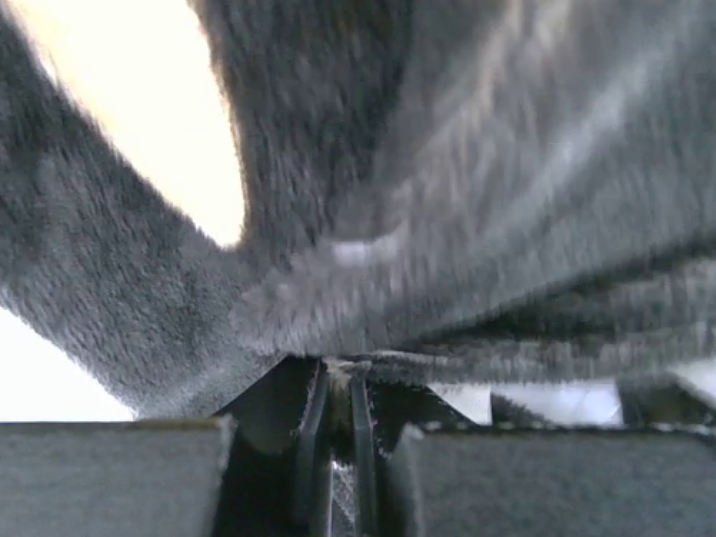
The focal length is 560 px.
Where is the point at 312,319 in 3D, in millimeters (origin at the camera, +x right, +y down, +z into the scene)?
(-8, 9, 103)

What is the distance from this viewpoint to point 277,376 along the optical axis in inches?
3.84

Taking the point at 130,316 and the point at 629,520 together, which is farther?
the point at 130,316

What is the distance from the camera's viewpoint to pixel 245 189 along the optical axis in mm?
105

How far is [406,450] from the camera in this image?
3.8cm

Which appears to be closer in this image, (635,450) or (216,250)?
(635,450)

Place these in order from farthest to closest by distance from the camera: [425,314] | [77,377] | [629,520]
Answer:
[77,377]
[425,314]
[629,520]

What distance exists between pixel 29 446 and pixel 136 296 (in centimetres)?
9.5

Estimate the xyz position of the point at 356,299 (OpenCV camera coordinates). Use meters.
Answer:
(0.000, 0.005, 0.099)

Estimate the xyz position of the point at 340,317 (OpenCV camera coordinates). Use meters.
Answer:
(-0.003, 0.009, 0.100)

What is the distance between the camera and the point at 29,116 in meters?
0.10

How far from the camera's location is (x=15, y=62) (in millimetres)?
91

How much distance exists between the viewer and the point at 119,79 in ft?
0.30

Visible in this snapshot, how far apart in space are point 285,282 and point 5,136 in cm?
5.8

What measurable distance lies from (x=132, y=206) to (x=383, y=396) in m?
0.06

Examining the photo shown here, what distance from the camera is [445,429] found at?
0.112ft

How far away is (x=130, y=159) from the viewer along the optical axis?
10.3 centimetres

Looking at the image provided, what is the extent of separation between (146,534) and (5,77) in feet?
0.30

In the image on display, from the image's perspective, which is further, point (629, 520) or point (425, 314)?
point (425, 314)

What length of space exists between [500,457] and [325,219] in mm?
77

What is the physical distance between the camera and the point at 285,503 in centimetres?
5.0

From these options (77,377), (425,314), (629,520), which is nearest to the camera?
(629,520)

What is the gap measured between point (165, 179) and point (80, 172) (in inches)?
0.67
